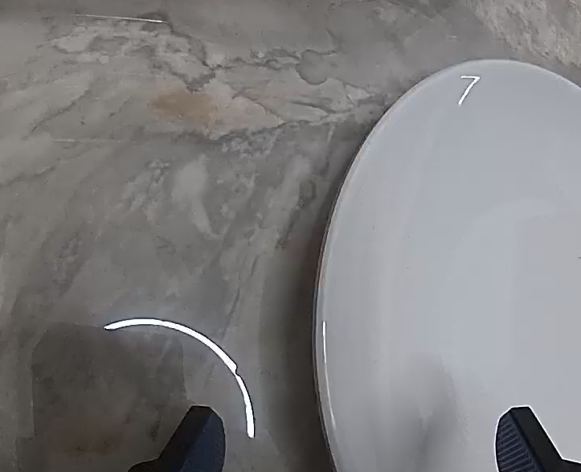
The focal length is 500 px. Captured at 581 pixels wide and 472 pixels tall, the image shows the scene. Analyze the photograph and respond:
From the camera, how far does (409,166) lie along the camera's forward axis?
162mm

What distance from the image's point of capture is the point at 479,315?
16.6cm

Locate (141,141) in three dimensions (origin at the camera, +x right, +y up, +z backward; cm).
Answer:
(-4.8, 3.1, -15.2)

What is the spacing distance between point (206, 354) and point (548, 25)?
268 millimetres

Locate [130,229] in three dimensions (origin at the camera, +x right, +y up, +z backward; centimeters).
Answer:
(-4.8, 0.3, -14.5)

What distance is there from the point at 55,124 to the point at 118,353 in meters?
0.074

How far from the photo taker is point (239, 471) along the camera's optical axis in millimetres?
137

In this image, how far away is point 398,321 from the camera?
5.92 inches

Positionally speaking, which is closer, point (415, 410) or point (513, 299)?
point (415, 410)

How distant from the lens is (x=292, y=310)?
156mm

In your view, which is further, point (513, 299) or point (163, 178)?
point (513, 299)

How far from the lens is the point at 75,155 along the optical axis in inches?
5.66

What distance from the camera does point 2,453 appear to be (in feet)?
0.376

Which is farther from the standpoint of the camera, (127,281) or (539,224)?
(539,224)

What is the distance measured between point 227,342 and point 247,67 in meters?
0.095

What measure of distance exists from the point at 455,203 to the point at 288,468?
10.6cm

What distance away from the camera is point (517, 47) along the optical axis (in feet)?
0.769

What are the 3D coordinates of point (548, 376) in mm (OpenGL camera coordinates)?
(101, -54, -172)

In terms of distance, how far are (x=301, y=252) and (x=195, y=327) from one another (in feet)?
0.139

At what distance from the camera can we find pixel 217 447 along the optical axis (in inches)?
4.37

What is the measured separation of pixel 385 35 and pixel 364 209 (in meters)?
0.093
